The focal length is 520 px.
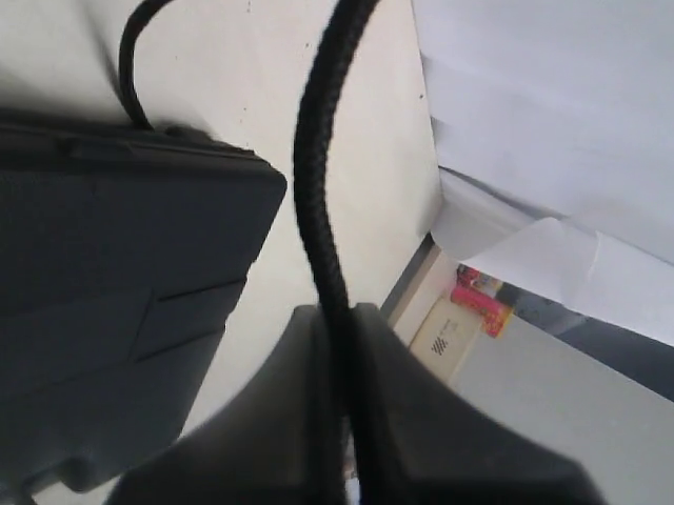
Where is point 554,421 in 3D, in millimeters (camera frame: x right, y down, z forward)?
(865, 759, 2064)

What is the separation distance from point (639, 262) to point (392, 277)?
1.281ft

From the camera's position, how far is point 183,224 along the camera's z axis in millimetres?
249

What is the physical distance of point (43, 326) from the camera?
207 millimetres

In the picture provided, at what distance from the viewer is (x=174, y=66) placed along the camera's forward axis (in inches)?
11.10

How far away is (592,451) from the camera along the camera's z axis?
1987mm

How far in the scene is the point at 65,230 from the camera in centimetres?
19.3

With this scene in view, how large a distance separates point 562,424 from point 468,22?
6.573 ft

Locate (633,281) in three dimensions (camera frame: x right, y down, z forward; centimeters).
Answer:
(41.3, 7.3, 72.6)

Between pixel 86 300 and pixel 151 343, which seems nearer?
pixel 86 300

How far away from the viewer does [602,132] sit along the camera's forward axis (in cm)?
50.8

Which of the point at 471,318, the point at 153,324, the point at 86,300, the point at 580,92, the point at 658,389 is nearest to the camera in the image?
the point at 86,300

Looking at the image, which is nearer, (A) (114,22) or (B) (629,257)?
(A) (114,22)

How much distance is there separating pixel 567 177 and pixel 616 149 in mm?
115

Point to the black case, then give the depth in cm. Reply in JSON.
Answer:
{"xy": [106, 264], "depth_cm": 21.9}

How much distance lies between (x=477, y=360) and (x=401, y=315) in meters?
1.11

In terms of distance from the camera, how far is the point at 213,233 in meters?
0.27

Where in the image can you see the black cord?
(317, 189)

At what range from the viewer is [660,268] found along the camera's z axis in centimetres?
69.9
